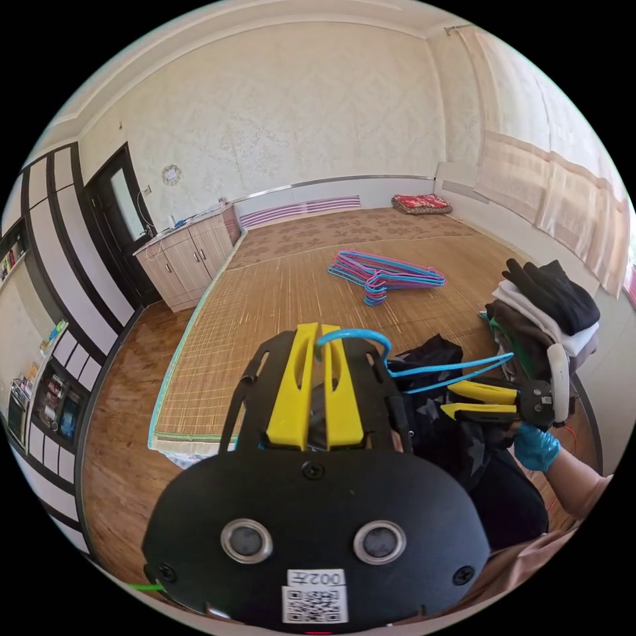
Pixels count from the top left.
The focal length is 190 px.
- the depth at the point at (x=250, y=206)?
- 2.10 meters
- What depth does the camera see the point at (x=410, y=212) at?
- 1.92 meters
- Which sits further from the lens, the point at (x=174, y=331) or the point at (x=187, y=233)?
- The point at (x=174, y=331)
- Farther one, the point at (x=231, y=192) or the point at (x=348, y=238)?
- The point at (x=231, y=192)
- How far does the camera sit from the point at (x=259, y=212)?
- 2.16 meters
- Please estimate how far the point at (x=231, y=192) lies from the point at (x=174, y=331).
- 2.00 meters
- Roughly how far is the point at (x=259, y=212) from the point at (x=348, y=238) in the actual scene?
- 1.45 meters
